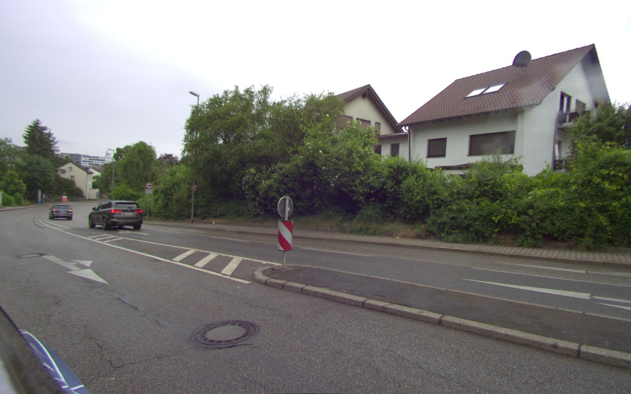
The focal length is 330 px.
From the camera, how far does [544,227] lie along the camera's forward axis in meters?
11.2

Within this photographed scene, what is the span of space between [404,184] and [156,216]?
26685mm

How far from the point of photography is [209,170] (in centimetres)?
2239

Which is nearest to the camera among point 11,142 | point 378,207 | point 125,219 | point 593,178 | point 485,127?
point 593,178

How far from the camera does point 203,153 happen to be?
2339cm

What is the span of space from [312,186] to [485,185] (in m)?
10.7

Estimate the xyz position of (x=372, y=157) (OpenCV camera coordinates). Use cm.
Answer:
(329, -195, 1727)

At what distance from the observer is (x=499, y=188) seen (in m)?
12.8

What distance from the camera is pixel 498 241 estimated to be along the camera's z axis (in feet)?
39.8

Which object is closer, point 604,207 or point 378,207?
point 604,207

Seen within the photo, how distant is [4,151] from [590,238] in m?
102

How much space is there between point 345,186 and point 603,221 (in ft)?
32.2

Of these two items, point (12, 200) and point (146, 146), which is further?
point (12, 200)

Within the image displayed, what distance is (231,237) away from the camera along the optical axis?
1641 cm

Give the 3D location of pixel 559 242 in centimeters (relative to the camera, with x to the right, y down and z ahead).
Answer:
(847, 153, 1113)

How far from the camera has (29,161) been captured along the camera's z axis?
7907 centimetres

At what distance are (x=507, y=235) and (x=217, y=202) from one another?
19.8m

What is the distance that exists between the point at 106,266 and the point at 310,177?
37.1ft

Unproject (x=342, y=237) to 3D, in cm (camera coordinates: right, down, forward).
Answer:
(148, 189, 1514)

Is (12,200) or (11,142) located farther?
(11,142)

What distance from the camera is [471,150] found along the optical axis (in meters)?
22.1

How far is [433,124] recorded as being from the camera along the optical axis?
24.4m

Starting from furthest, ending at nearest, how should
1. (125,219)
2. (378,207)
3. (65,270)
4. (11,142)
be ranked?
(11,142) > (125,219) > (378,207) > (65,270)
